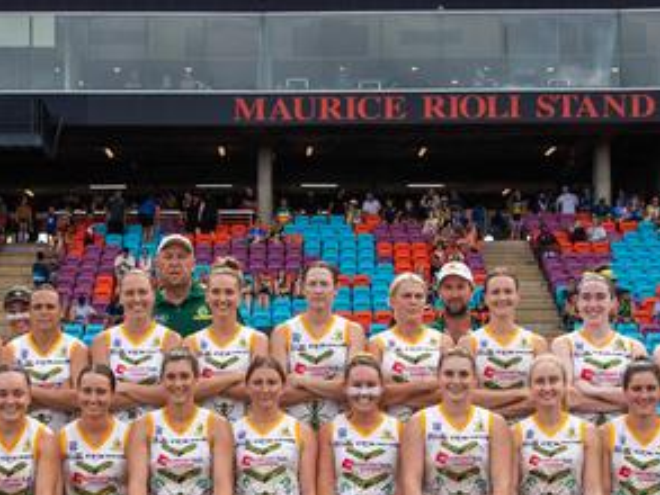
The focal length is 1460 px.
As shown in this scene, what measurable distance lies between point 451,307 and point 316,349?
867 millimetres

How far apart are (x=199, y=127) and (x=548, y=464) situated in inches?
940

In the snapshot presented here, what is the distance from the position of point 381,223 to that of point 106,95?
20.8ft

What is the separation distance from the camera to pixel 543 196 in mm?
33831

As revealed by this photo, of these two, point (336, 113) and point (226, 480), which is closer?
point (226, 480)

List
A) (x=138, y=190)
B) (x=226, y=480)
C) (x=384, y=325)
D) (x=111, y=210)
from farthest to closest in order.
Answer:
1. (x=138, y=190)
2. (x=111, y=210)
3. (x=384, y=325)
4. (x=226, y=480)

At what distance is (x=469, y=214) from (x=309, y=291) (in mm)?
22342

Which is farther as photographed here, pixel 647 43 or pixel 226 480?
pixel 647 43

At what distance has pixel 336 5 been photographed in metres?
30.8

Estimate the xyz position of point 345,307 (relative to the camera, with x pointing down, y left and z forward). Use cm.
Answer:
(97, -26, 2377)

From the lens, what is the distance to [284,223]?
96.4 feet

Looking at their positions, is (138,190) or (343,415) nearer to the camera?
(343,415)

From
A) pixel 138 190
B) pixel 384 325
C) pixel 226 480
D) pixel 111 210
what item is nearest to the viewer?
pixel 226 480

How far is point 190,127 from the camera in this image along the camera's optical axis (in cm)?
3076

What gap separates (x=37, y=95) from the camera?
3026 centimetres

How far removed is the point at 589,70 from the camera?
30.8 metres

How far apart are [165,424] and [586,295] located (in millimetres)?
2431

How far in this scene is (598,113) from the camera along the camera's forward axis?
30.6m

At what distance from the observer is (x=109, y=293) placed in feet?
80.3

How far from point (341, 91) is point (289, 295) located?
7958 mm

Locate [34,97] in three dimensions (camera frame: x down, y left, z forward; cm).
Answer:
(-306, 603, 2980)

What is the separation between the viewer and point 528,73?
3080 centimetres

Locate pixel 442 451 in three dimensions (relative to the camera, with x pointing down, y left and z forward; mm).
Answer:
(1038, -573, 7415)
